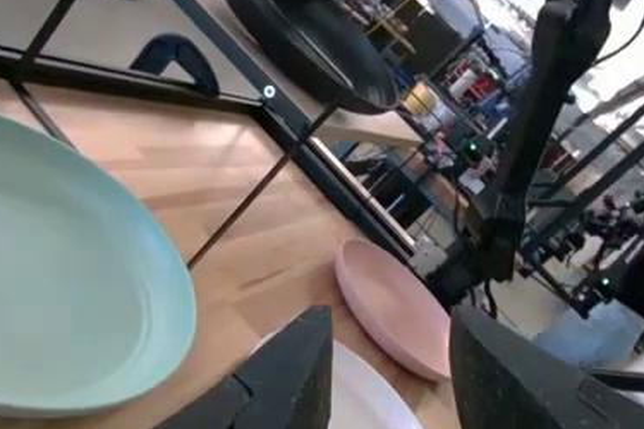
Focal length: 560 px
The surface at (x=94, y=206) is 1.8 centimetres above the table.
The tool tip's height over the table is 18.7 centimetres.
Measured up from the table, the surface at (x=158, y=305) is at 1.8 centimetres.
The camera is 22.7 centimetres above the table.
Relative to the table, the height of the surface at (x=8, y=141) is 2.6 centimetres.
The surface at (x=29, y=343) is 0.0 centimetres above the table.
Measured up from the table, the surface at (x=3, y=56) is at 1.9 centimetres.
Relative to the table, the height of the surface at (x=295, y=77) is 15.6 centimetres.
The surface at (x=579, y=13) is 36.5 centimetres above the table.
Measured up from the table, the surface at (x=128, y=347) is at 0.0 centimetres.
